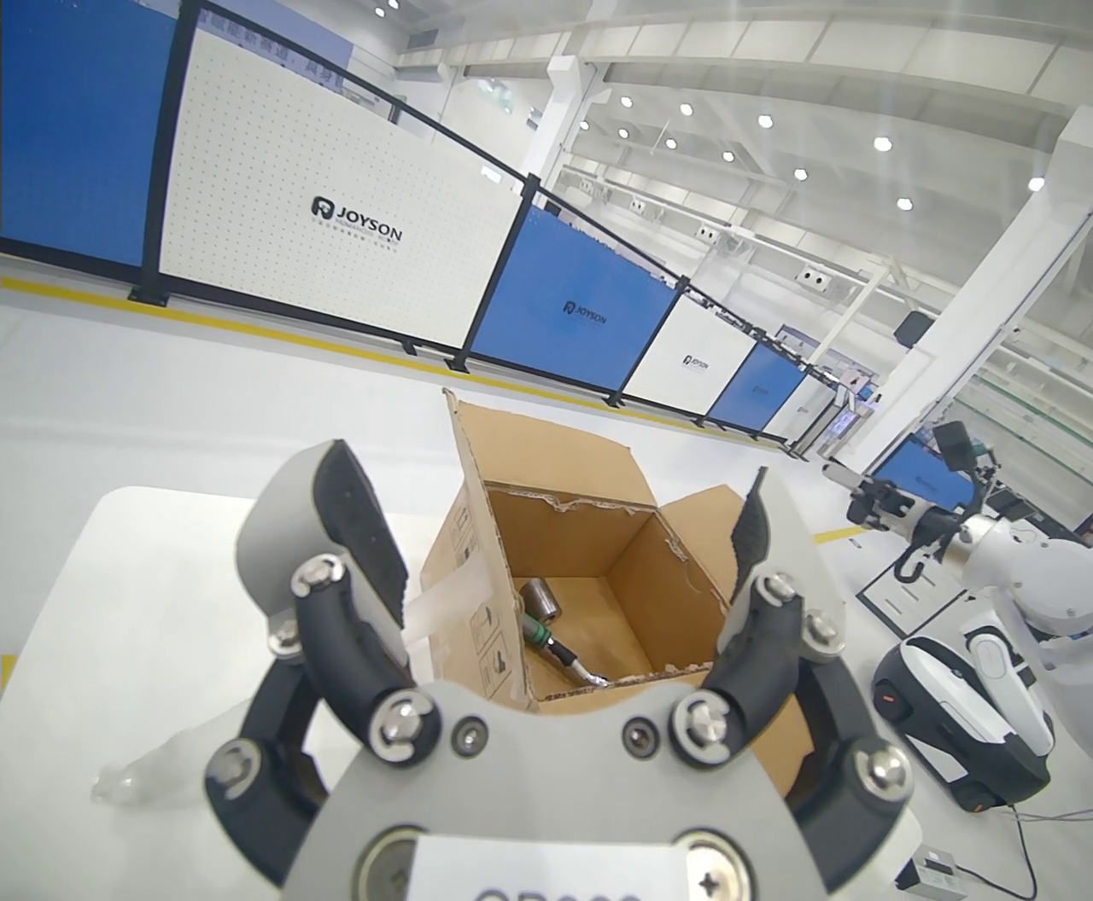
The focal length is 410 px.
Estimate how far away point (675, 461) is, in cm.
316.7
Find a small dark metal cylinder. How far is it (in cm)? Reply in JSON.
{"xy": [540, 598], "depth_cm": 52.7}
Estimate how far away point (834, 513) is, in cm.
412.9
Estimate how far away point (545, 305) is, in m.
2.630
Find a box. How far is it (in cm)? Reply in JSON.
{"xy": [579, 545], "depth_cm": 59.2}
